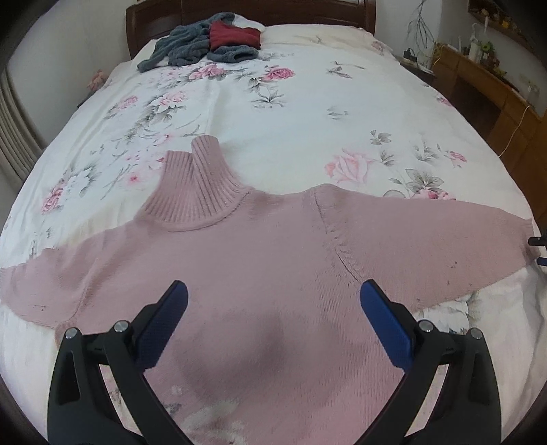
1. Straight-line distance, the point at x=241, y=160 to the point at x=376, y=370 (inches)?
13.0 in
2. Need the camera-distance difference: the point at x=311, y=177 minus the point at x=376, y=370. In inches, please.
5.5 in
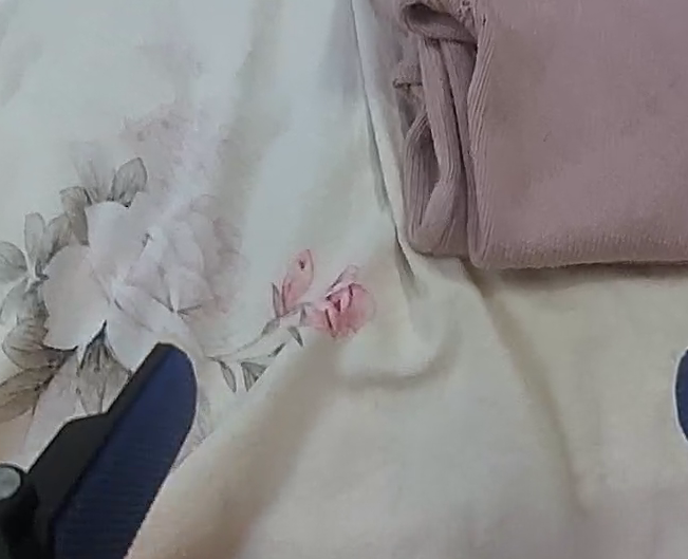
3. Straight-line distance, the point at x=633, y=13 to the point at x=227, y=105 (inches)?
8.9 in
